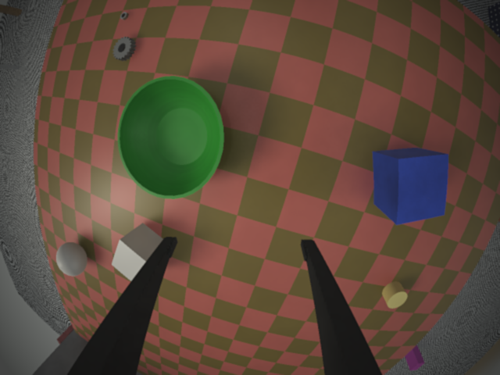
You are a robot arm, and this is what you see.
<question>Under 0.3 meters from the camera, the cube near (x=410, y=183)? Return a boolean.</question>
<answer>True</answer>
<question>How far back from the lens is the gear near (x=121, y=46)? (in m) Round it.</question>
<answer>0.19</answer>
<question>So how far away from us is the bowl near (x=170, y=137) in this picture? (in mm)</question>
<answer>212</answer>
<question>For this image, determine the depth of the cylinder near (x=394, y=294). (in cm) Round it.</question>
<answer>20</answer>
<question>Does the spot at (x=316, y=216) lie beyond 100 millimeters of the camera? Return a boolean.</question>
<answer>True</answer>
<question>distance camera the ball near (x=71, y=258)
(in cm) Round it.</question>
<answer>25</answer>
